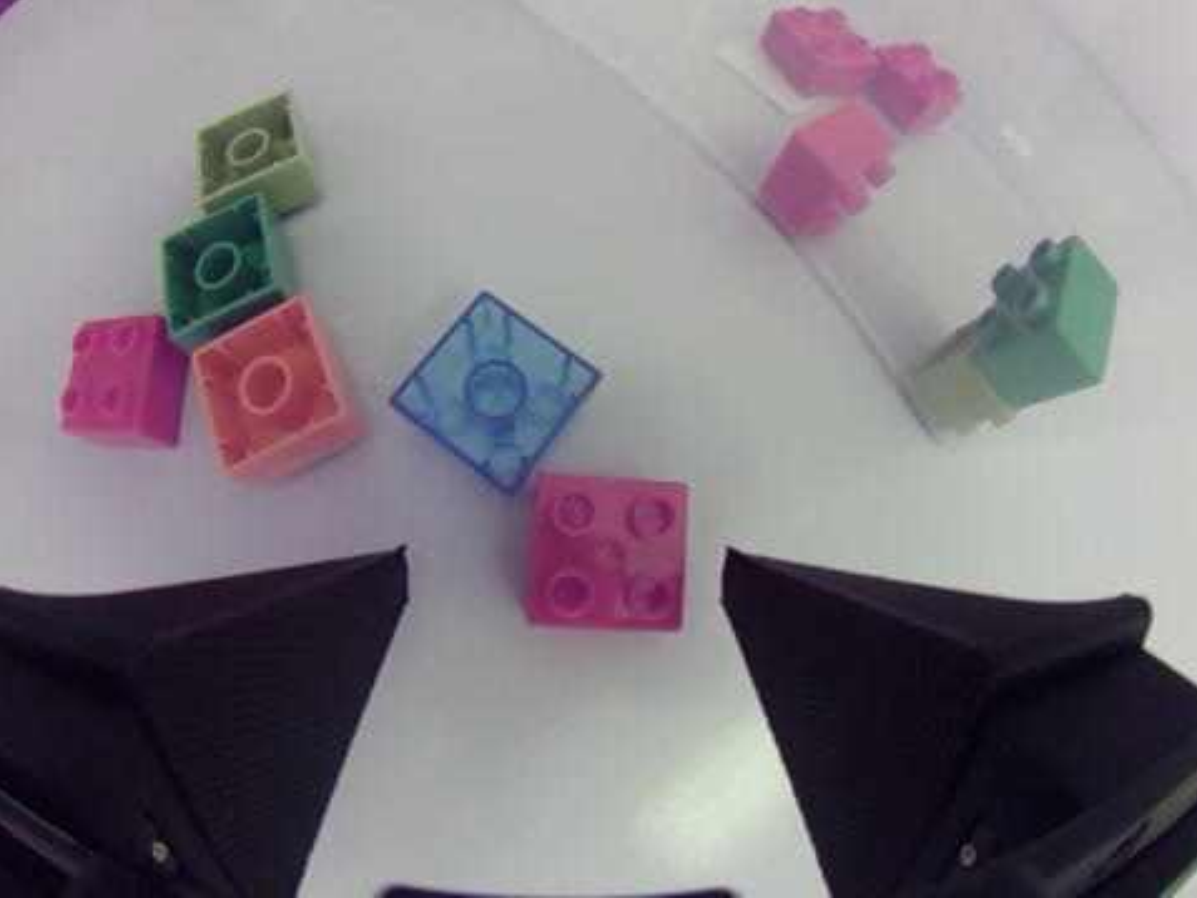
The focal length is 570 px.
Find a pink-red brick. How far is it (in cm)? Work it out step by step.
Position in the image: (608, 548)
Edges: (530, 548), (683, 556)
Apparent size = √((683 − 530)² + (556 − 548)²) = 153 px
Actual size ≈ 3.1 cm
Distance = focal length × actual size / apparent size = 570 × 3.1 / 153 = 11.5 cm
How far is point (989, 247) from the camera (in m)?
0.168
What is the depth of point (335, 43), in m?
0.165
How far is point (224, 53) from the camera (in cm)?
16.2
